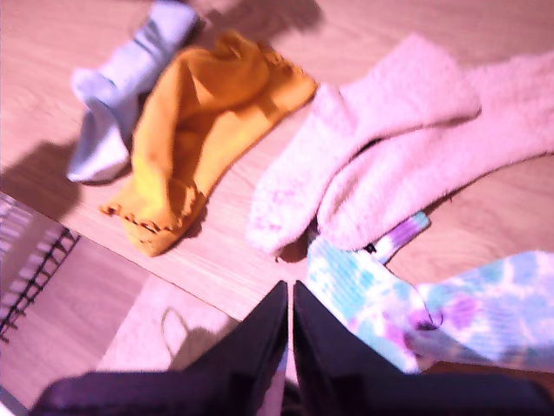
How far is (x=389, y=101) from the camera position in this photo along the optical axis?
0.32 metres

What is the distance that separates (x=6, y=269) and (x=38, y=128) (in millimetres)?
1060

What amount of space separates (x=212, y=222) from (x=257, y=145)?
82 mm

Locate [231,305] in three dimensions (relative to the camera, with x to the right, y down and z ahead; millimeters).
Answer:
(-35, 76, 307)

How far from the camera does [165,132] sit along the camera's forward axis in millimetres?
334

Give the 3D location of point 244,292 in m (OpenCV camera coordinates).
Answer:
(-0.026, 0.066, 0.308)

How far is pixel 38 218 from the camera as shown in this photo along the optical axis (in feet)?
4.25

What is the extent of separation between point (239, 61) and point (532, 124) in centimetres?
23.9

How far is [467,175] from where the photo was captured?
0.945 feet

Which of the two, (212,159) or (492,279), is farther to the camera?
(212,159)

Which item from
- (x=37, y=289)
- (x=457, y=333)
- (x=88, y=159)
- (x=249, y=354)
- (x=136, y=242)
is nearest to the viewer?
(x=249, y=354)

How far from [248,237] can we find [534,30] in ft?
0.98

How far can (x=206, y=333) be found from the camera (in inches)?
44.26

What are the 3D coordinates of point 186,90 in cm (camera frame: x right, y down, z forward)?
(-7.7, -10.1, 34.1)

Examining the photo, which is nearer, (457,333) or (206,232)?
(457,333)

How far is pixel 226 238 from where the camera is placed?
1.086 ft

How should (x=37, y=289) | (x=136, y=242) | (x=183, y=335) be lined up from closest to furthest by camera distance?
(x=136, y=242), (x=183, y=335), (x=37, y=289)

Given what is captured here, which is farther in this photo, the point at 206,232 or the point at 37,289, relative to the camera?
the point at 37,289

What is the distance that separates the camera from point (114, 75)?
438 millimetres

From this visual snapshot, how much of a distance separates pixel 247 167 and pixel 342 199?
108 mm

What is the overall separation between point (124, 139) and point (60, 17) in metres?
0.25

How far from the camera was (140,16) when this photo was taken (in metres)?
0.48

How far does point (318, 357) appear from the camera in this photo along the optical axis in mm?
84
